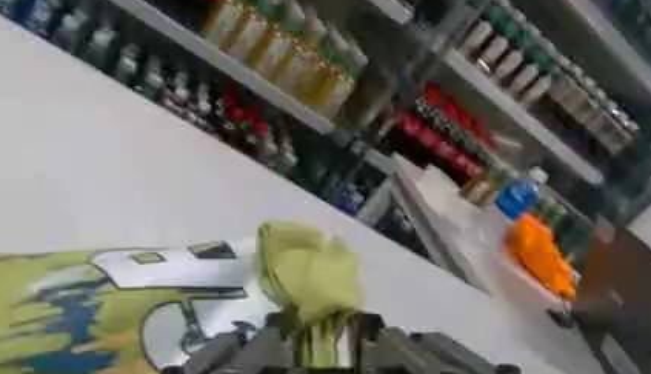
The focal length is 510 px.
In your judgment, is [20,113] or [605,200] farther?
[605,200]

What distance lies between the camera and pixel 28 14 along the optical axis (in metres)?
1.130

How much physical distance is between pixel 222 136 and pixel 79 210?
1039 millimetres

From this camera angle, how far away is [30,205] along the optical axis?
0.317 meters

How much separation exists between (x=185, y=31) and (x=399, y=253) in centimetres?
79.1

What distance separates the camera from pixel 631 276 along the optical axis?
0.974m

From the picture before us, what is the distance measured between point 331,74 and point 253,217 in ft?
3.054

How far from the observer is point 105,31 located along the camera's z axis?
1.239m

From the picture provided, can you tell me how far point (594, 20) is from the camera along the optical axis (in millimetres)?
1569

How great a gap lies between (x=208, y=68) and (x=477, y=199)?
38.09 inches

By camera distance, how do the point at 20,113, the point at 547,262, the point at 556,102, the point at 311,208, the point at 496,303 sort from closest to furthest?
the point at 20,113
the point at 311,208
the point at 496,303
the point at 547,262
the point at 556,102

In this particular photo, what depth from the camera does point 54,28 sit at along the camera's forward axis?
45.94 inches

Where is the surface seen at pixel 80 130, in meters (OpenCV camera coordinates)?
(-0.212, -0.049, 0.427)

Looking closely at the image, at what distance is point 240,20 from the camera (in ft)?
4.102

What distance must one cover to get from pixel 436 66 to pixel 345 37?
316 millimetres

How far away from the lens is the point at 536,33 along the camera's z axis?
4.957 ft

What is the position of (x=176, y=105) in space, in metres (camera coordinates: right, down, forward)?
(-0.386, -0.210, 1.293)

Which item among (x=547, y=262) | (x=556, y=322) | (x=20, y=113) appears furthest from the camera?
(x=547, y=262)

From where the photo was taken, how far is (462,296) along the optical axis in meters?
0.756

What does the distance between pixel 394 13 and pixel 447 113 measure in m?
0.354

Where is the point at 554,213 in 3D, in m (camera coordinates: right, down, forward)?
(0.819, 0.095, 1.868)

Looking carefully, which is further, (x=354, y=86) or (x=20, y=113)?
(x=354, y=86)
